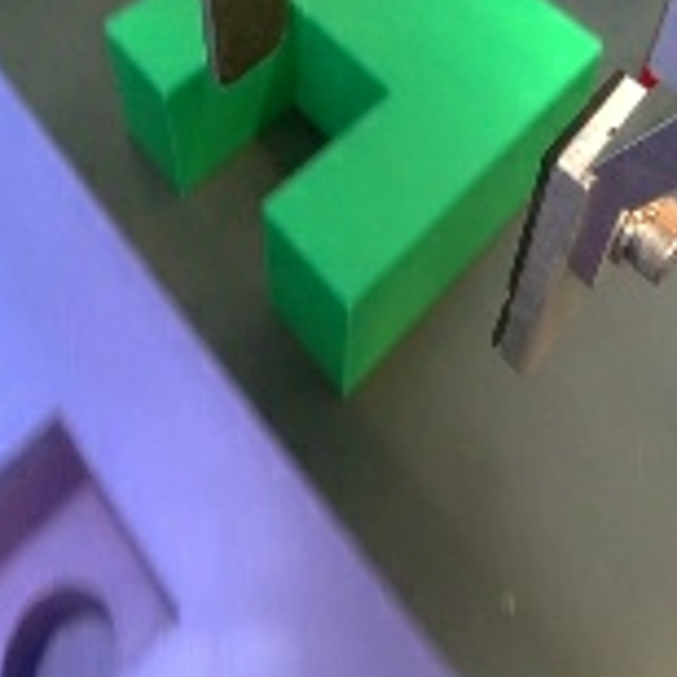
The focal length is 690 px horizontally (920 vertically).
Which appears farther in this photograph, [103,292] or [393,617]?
[103,292]

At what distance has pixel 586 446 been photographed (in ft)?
0.563

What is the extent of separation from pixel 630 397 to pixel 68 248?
0.138m

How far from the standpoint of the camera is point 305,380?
0.178m

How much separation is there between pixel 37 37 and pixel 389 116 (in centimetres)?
13.3

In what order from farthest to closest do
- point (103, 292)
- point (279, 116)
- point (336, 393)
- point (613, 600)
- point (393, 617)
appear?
point (279, 116)
point (336, 393)
point (613, 600)
point (103, 292)
point (393, 617)

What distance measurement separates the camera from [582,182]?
10.5 cm

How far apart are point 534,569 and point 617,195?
0.253 ft

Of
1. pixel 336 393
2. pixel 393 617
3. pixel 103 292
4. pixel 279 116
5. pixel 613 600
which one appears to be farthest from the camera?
pixel 279 116

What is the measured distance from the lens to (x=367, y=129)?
0.174 metres

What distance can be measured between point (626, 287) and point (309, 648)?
0.135 m

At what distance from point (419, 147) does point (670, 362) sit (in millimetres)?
80

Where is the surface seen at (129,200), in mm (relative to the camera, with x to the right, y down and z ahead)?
(-62, -31, 202)

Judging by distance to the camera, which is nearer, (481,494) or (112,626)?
(112,626)

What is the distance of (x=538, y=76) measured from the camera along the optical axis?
184 millimetres

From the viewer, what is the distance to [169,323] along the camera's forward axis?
0.119m

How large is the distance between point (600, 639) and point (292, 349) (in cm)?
8.9

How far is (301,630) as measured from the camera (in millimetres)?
98

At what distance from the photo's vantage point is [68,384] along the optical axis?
0.113m

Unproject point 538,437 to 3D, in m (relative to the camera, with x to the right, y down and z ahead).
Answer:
(0.050, 0.018, 0.173)

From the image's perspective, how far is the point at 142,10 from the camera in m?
0.192

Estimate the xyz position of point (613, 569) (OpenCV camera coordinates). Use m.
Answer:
(0.063, 0.040, 0.159)

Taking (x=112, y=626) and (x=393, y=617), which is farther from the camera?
(x=112, y=626)
